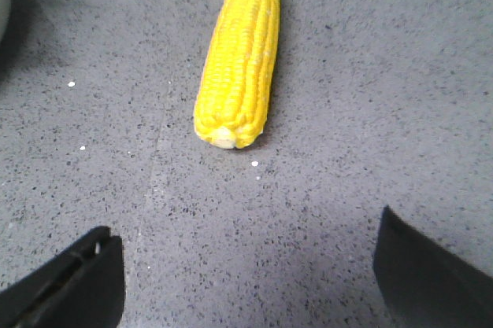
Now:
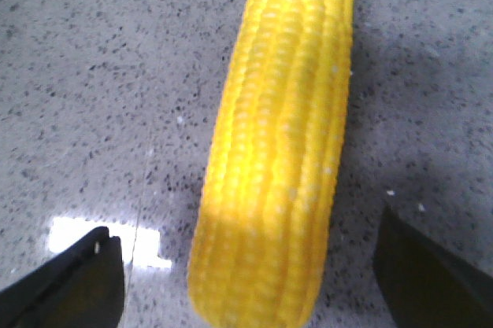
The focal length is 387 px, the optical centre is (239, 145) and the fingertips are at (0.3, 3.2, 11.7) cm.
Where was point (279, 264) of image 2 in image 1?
[242, 84]
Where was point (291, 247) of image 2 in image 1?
[247, 78]
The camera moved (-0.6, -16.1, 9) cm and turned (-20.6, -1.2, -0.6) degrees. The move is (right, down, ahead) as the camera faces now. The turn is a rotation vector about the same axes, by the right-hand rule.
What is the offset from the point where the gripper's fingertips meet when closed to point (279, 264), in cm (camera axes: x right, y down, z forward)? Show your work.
Match in image 1: (242, 84)
Lens distortion: small
Without the rotation = (242, 84) rotated by (20.6, 1.2, 0.6) degrees = (253, -74)
Disparity in y = -74 - 264 = -338 px
Pixels from centre = -74 - 145 = -219 px
Depth = (focal length * move down - pixels from centre * move ahead) / disparity = (387 * (-16.1) - (-219) * 9) / (-338) = (-6230.7 - (-1971)) / (-338) = -4259.7 / (-338) = 12.6 cm
Right of the camera = (x - centre x) * depth / focal length = (279 - 239) * 12.6 / 387 = 1.3 cm
Down from the camera = (y - centre y) * depth / focal length = (264 - 145) * 12.6 / 387 = 3.9 cm
Offset = (right, down, depth) - fingertips = (1.3, 3.9, 12.6) - (0.3, 3.2, 11.7) = (1.0, 0.7, 0.9) cm
Between the fingers? maybe
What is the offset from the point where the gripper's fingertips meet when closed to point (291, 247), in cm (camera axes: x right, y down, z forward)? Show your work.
Match in image 1: (247, 78)
Lens distortion: small
Without the rotation = (247, 78) rotated by (20.6, 1.2, 0.6) degrees = (259, -82)
Disparity in y = -82 - 247 = -329 px
Pixels from centre = -82 - 145 = -227 px
Depth = (focal length * move down - pixels from centre * move ahead) / disparity = (387 * (-16.1) - (-227) * 9) / (-329) = (-6230.7 - (-2043)) / (-329) = -4187.7 / (-329) = 12.7 cm
Right of the camera = (x - centre x) * depth / focal length = (291 - 239) * 12.7 / 387 = 1.7 cm
Down from the camera = (y - centre y) * depth / focal length = (247 - 145) * 12.7 / 387 = 3.3 cm
Offset = (right, down, depth) - fingertips = (1.7, 3.3, 12.7) - (0.3, 3.2, 11.7) = (1.4, 0.1, 1.0) cm
Between the fingers? maybe
